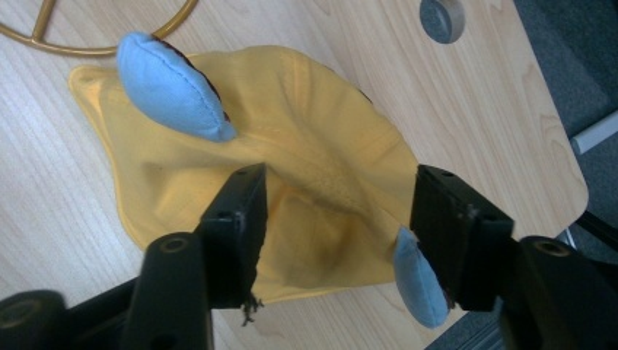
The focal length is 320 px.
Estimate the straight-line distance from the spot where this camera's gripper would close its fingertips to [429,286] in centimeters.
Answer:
4.2

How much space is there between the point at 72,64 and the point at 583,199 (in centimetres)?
48.5

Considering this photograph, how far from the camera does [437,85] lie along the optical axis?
28.7 centimetres

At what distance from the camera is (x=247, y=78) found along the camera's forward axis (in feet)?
0.419

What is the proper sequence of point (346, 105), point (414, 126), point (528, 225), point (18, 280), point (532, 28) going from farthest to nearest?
1. point (532, 28)
2. point (528, 225)
3. point (414, 126)
4. point (18, 280)
5. point (346, 105)

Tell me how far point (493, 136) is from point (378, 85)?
0.131 metres

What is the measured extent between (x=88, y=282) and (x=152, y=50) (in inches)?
7.49

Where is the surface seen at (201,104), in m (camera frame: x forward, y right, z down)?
(0.091, -0.031, -0.020)

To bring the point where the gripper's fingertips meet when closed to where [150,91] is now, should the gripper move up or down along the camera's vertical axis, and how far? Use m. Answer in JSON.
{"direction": "up", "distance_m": 0.030}

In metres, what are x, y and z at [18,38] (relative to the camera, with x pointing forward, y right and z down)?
(0.193, -0.177, -0.083)

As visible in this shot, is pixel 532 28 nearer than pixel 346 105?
No

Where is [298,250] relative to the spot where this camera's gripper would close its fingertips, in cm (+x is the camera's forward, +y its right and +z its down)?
(4.9, -1.4, 3.2)

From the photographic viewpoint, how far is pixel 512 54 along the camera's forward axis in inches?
12.30

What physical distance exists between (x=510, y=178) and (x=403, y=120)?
13.4 cm

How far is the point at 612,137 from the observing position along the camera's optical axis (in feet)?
4.097

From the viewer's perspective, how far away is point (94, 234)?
20.8 centimetres

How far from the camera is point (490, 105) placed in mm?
305

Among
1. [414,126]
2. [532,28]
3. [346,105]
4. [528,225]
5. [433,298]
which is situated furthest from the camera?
[532,28]

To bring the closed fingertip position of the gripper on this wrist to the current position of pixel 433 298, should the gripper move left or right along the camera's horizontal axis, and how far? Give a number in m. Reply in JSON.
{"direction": "right", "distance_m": 0.029}

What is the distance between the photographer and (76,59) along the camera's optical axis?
0.205 meters

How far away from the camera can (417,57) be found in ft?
0.919

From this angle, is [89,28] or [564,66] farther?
[564,66]

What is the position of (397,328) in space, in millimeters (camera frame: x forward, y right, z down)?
(277, 78, 136)

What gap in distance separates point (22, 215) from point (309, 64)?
0.202 metres

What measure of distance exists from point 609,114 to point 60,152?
1.702 metres

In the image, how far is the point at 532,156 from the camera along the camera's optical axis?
321 mm

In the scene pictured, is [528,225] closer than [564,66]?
Yes
